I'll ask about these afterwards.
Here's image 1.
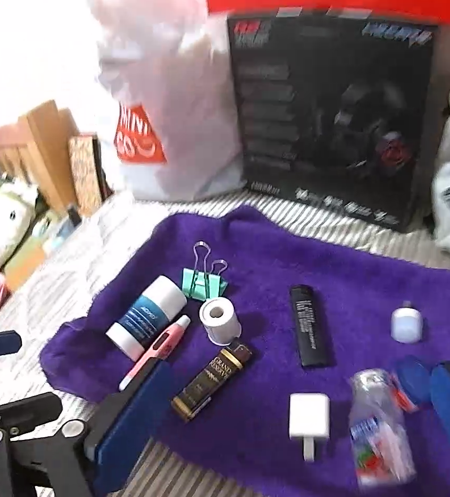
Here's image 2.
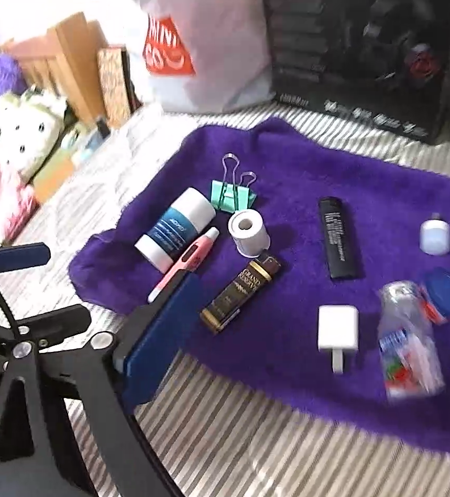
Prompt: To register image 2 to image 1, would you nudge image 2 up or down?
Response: down

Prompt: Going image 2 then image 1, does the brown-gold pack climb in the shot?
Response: no

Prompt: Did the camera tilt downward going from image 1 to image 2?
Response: yes

